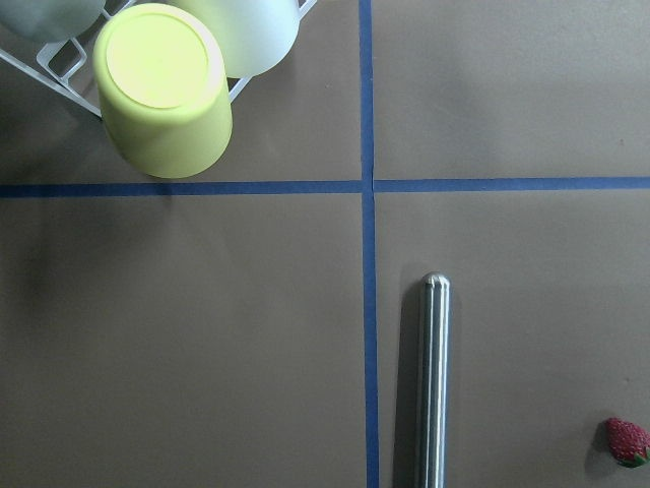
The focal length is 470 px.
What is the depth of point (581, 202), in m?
0.374
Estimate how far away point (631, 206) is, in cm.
37.5
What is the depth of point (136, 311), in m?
0.364
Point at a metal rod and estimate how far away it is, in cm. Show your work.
Position in the image: (437, 289)
Opposite edges: (418, 380), (447, 381)
Size in pixels = √((447 - 418)² + (381 - 380)²) = 29 px
Actual size ≈ 2.1 cm
Depth = focal length × actual size / size in pixels = 470 × 2.1 / 29 = 34.0 cm
